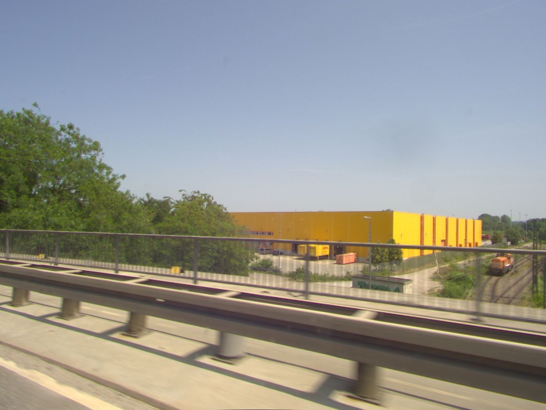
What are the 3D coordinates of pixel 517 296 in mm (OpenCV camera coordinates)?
(36867, 13325, 52526)

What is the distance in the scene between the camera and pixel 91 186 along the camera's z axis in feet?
66.1

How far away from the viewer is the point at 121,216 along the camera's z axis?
75.0 ft

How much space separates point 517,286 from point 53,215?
2876 inches

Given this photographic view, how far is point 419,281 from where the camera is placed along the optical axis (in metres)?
62.6

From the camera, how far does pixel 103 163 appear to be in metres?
22.6

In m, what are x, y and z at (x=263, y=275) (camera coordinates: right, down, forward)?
(-1.74, 12.52, 61.22)

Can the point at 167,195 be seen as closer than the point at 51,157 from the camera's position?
No

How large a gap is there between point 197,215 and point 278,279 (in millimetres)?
29683

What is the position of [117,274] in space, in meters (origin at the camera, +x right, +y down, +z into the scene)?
(-3.82, 1.64, 7.97)

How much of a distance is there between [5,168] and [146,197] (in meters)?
16.0

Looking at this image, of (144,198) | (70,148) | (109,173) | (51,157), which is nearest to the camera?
(51,157)

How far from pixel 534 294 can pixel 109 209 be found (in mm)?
56609

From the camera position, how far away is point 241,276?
31.7 m

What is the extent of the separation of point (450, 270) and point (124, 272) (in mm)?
76729

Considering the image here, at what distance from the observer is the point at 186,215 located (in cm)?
3038

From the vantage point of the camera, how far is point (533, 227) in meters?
49.8

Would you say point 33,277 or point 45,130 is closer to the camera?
point 33,277

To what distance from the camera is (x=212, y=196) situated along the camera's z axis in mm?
39619

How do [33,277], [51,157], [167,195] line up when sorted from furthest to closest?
[167,195], [51,157], [33,277]

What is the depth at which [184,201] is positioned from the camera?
109 feet

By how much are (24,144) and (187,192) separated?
20968mm

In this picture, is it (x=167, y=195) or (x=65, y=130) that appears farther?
(x=167, y=195)
